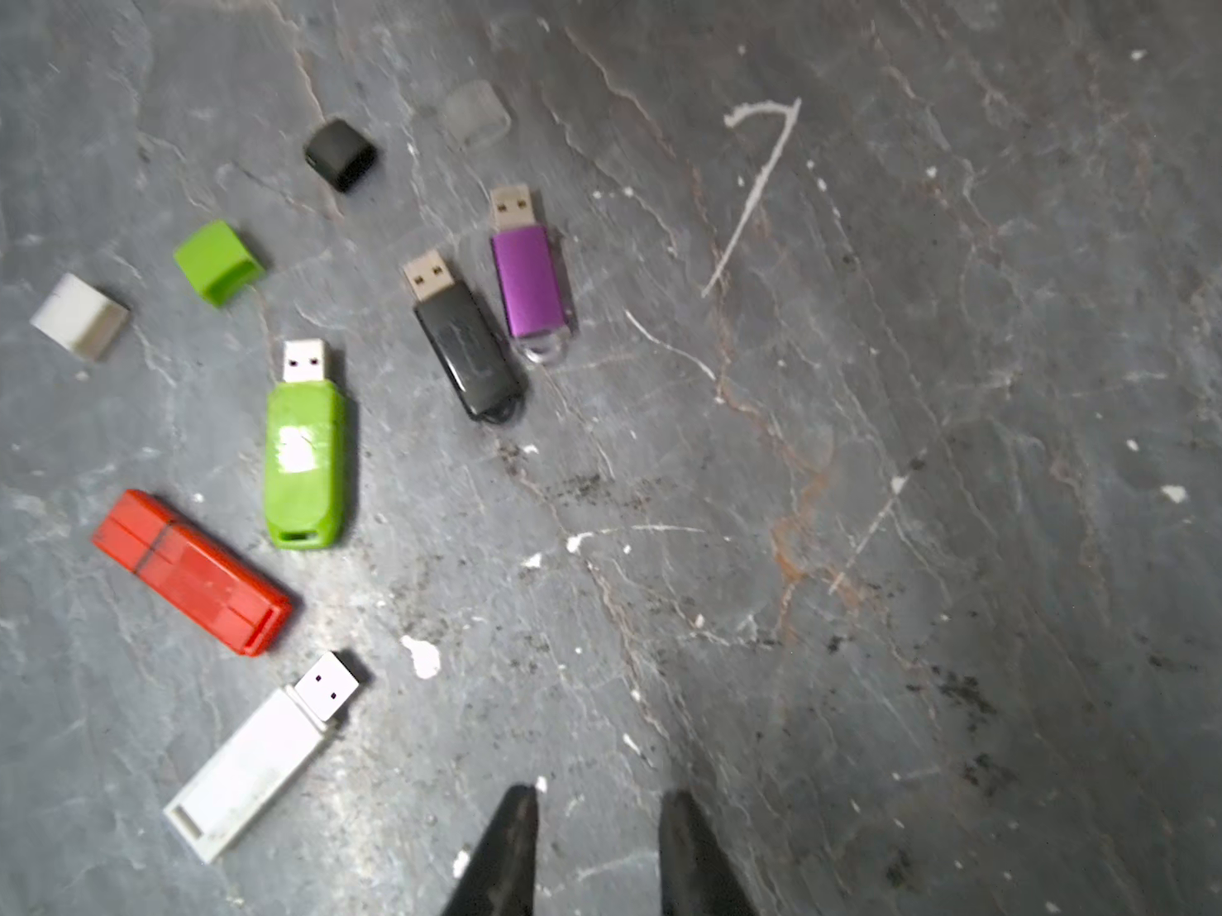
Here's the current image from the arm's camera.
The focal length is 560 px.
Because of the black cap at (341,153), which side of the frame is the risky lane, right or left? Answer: Left
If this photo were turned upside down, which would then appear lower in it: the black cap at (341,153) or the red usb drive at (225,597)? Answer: The black cap
